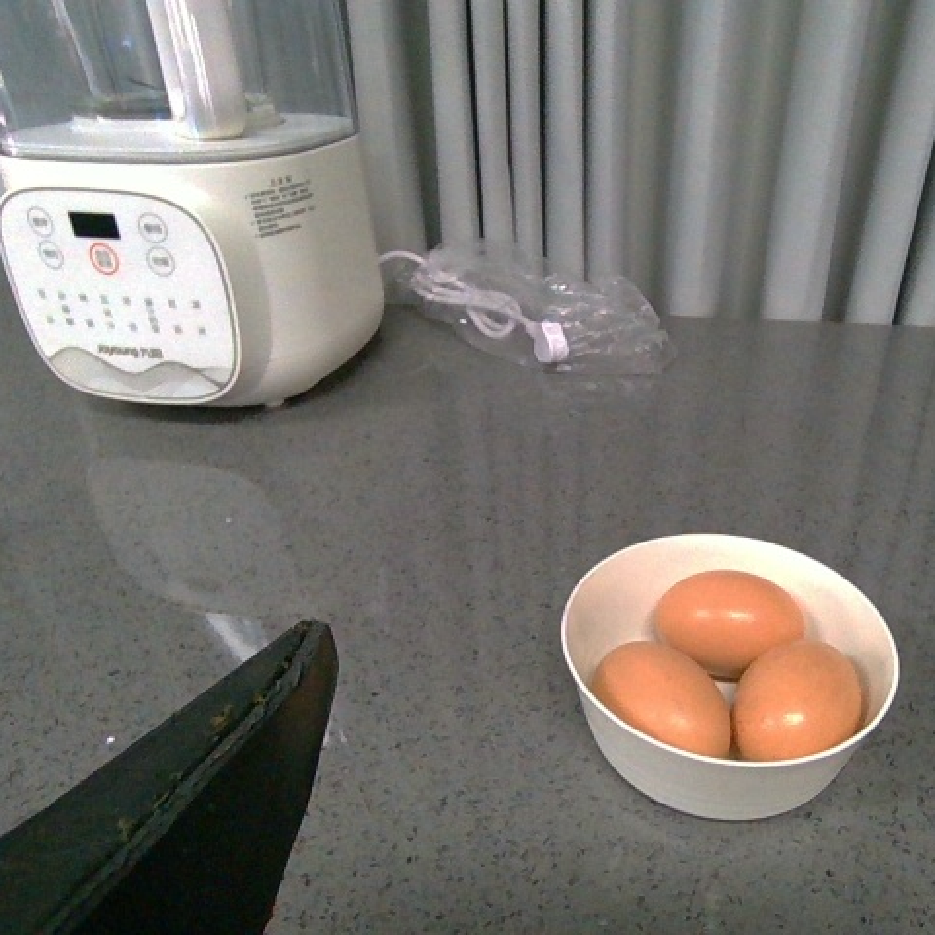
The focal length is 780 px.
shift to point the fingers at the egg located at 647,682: 2 centimetres to the right; 12 centimetres down
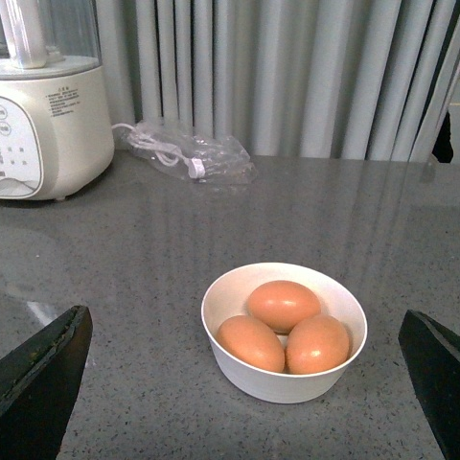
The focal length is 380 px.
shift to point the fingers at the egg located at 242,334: 2 centimetres to the right; 12 centimetres down
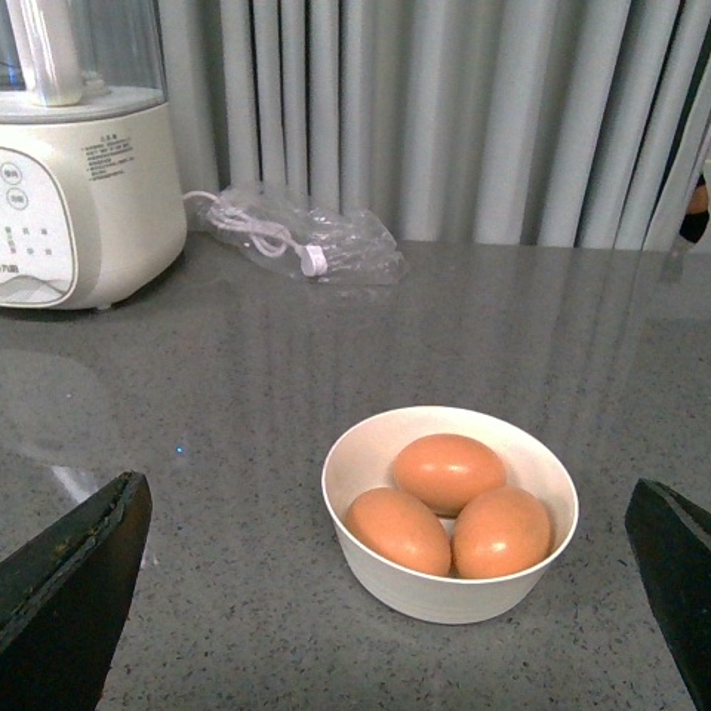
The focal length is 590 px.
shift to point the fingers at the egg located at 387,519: 2 centimetres to the right; 12 centimetres down
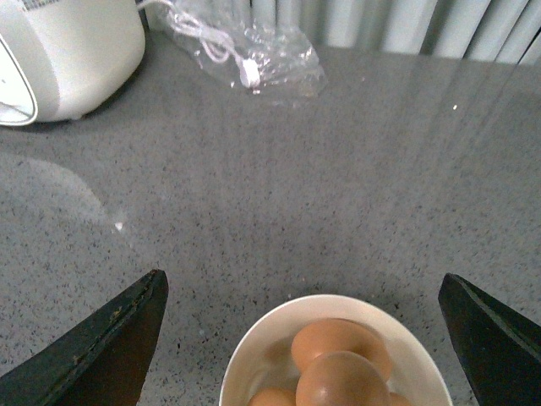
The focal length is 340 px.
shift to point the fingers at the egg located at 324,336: 2 centimetres to the right; 9 centimetres down
